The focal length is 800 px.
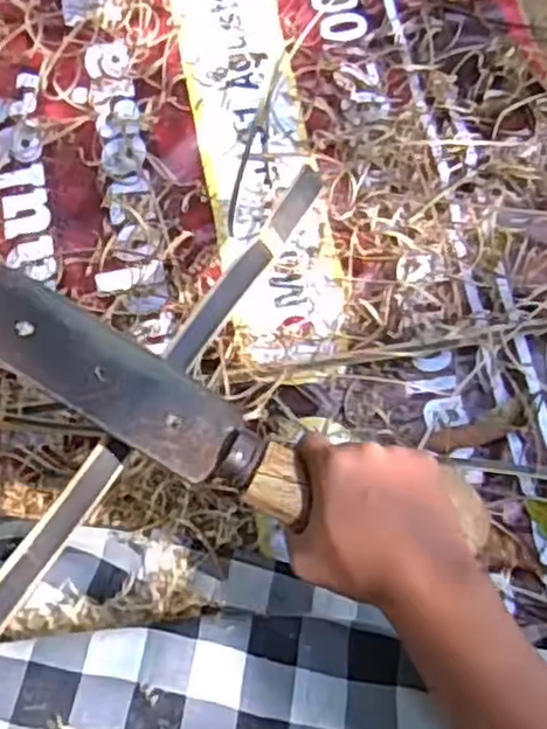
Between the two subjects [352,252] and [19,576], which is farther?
[352,252]

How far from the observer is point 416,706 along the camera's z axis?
43.8 cm

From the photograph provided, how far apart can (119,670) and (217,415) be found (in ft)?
0.499

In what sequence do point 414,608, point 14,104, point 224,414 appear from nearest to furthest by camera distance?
1. point 414,608
2. point 224,414
3. point 14,104

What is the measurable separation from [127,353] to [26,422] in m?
0.165

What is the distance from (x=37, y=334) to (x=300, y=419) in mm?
239

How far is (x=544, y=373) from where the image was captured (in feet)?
2.210

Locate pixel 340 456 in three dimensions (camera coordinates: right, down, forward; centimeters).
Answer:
(3.7, 5.1, 45.1)

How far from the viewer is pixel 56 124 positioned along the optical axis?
0.725m

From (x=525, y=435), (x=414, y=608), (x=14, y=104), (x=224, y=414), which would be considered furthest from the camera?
(x=14, y=104)

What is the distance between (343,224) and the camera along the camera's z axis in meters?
0.700

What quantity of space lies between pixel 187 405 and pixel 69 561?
0.123 m

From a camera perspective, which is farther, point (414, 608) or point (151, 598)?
point (151, 598)

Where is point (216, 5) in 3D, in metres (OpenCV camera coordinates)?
(-0.056, -0.355, 0.777)

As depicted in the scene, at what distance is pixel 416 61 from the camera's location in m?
0.765

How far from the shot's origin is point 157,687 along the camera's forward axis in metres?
0.442

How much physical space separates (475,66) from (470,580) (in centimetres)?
51.9

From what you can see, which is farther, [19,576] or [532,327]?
[532,327]

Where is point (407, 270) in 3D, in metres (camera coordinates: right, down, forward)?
(0.113, -0.080, 0.681)

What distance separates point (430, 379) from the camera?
67.5 centimetres

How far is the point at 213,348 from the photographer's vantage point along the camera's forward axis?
0.641 meters

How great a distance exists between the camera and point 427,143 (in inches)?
28.76

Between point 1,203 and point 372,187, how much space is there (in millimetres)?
330
